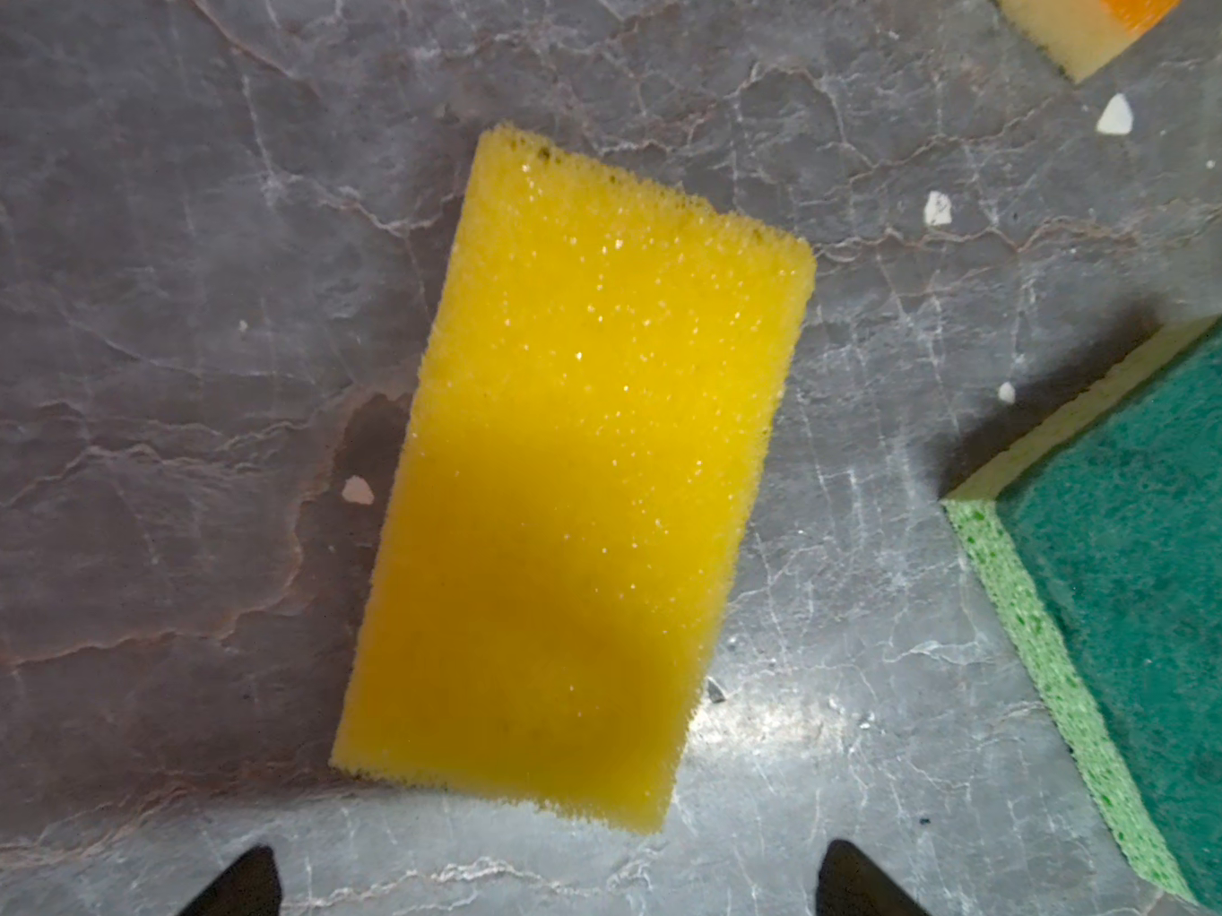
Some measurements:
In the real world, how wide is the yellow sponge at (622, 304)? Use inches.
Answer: In reality, the yellow sponge at (622, 304) is 2.6 inches wide.
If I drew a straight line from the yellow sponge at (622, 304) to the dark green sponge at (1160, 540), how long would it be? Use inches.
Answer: The yellow sponge at (622, 304) and the dark green sponge at (1160, 540) are 4.9 inches apart.
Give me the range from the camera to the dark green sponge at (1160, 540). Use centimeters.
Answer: In this image, the depth of the dark green sponge at (1160, 540) is roughly 13.0 centimeters.
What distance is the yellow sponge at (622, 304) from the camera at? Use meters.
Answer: The camera sees the yellow sponge at (622, 304) at a depth of 0.113 meters.
